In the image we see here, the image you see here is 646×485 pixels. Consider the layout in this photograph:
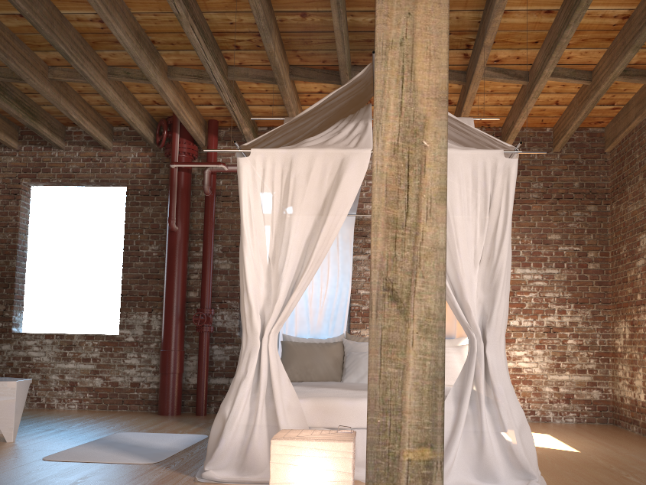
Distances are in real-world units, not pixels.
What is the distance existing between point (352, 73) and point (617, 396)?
4.44 m

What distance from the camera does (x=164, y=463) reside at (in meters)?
4.61

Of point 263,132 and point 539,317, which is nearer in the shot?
point 539,317

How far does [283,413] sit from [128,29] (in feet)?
11.2

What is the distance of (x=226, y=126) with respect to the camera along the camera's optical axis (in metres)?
8.15

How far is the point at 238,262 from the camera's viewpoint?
7.92 metres

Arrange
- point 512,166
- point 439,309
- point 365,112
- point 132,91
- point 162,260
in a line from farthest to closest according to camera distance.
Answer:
point 162,260, point 132,91, point 365,112, point 512,166, point 439,309

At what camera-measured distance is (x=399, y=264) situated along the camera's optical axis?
2543 mm

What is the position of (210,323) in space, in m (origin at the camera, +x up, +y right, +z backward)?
(-0.92, -1.26, -7.62)

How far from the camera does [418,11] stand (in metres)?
2.68

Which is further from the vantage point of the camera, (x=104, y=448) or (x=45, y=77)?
(x=45, y=77)

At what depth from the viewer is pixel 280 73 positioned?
6.07 meters

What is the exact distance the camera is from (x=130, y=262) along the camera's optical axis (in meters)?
8.03

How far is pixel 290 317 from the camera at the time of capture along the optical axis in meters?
6.51

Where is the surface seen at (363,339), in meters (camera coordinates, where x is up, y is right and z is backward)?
(-0.92, 0.39, -6.37)

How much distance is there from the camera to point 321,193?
438cm

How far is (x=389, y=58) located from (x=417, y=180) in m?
0.50

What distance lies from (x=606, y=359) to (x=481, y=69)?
3666 millimetres

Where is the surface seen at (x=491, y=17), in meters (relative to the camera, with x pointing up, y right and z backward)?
(1.65, 1.23, -5.05)

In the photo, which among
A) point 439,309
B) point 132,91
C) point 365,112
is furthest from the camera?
point 132,91

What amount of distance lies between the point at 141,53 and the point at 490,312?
3.74 metres

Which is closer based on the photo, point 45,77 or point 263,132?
point 45,77

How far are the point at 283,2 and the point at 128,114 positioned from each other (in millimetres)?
2507
